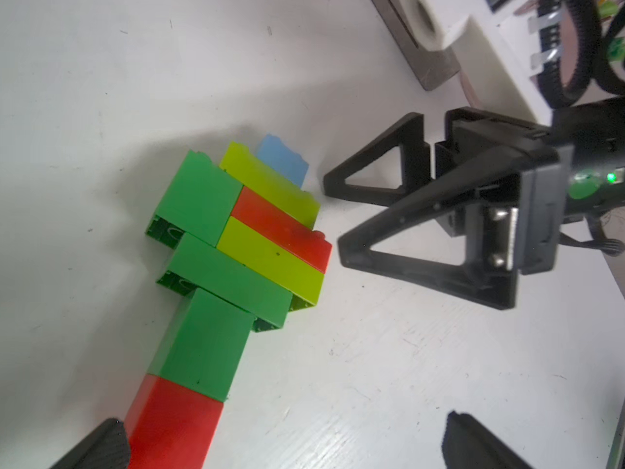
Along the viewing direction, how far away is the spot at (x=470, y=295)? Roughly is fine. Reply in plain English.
It's about 15 cm away.

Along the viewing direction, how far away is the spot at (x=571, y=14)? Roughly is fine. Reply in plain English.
It's about 17 cm away.

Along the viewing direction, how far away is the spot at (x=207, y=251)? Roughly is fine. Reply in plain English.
It's about 15 cm away.

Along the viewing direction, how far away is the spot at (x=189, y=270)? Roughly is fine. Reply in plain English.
It's about 15 cm away.

